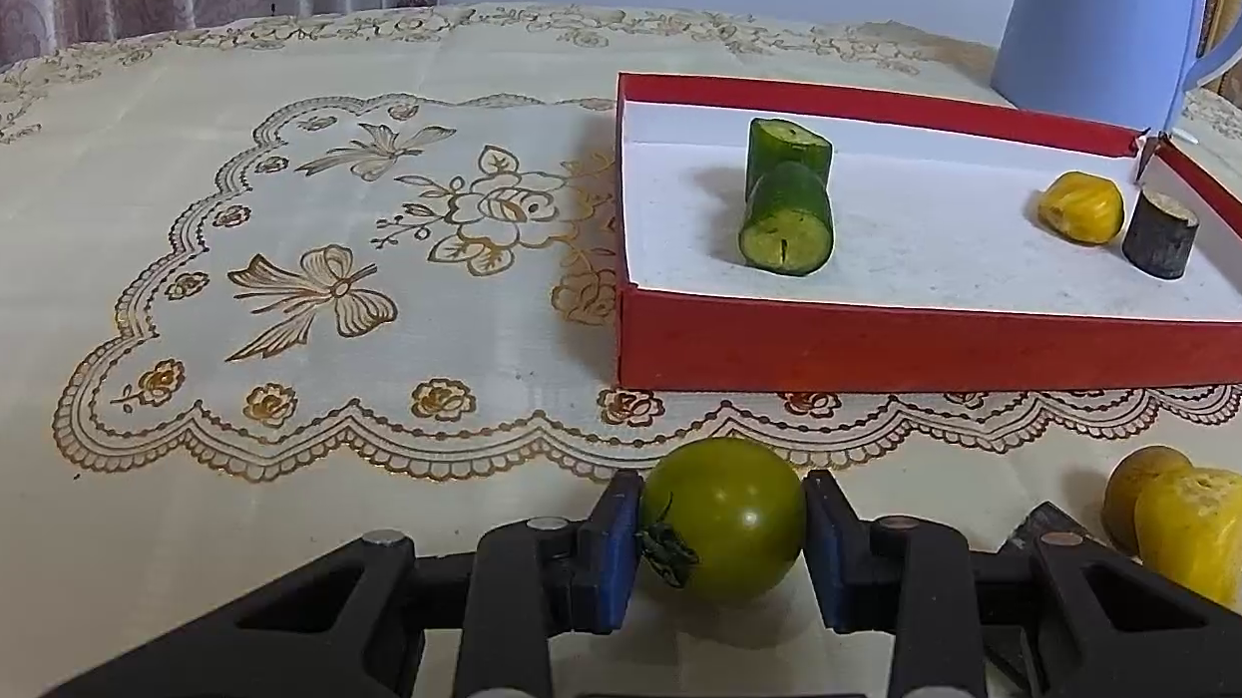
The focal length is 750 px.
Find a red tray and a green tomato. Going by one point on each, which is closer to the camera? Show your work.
Red tray: at (929, 345), depth ≈ 21.3 cm
Green tomato: at (724, 520), depth ≈ 12.6 cm
Compare the depths: 12.6 < 21.3
Closer to the camera: green tomato
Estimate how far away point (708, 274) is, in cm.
26.4
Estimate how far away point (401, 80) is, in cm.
40.2
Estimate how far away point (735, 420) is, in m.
0.208
